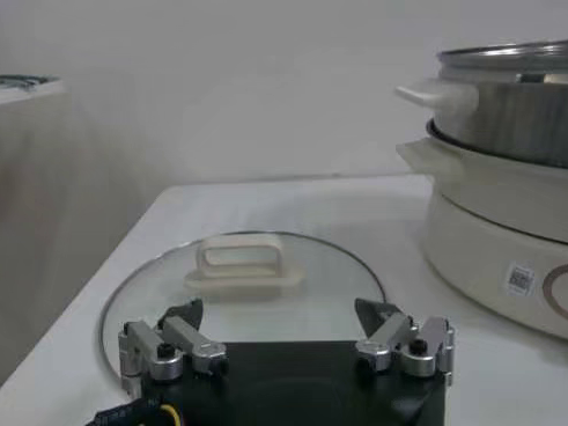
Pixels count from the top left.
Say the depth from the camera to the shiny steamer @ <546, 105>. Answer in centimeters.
Its depth is about 26.7 cm.
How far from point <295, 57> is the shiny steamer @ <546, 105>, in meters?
Looks like 0.446 m.
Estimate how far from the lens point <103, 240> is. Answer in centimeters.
Maybe 77.6 cm.
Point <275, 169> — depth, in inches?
28.2 in, roughly.
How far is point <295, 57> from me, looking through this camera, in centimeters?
63.9 cm, roughly.
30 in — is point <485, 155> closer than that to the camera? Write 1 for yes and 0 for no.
1
